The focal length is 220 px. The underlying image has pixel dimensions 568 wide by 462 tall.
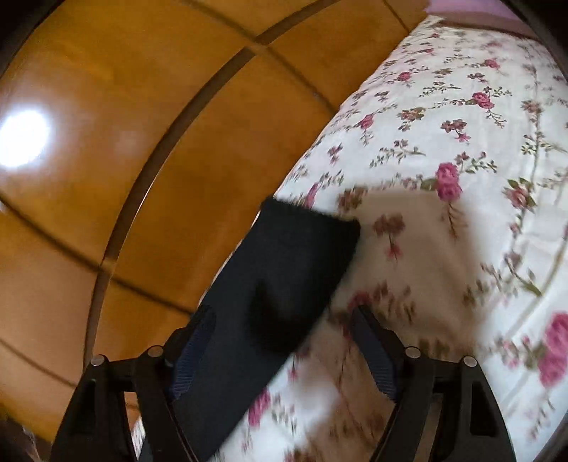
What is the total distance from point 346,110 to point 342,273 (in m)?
0.22

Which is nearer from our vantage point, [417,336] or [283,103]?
[417,336]

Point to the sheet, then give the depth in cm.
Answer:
[443,141], 11.1 cm

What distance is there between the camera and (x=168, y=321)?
310mm

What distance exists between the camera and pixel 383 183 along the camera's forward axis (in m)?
0.14

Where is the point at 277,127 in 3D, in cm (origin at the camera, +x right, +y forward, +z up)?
(-0.7, 27.0, 16.5)

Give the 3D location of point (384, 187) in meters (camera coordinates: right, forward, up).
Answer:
(0.071, 0.136, 0.042)

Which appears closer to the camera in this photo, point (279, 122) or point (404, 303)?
point (404, 303)

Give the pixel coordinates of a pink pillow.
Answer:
[472, 7]

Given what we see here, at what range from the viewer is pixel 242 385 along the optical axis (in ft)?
0.45

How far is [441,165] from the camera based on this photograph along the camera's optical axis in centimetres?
10.6

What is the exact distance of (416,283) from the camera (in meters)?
0.09

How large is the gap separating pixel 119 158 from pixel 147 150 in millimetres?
39

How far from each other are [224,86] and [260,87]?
0.05m

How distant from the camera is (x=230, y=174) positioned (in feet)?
0.89

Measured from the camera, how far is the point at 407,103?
154 millimetres

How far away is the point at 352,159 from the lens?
0.18 metres

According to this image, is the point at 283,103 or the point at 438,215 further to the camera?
the point at 283,103

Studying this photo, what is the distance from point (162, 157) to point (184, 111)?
6.4 centimetres
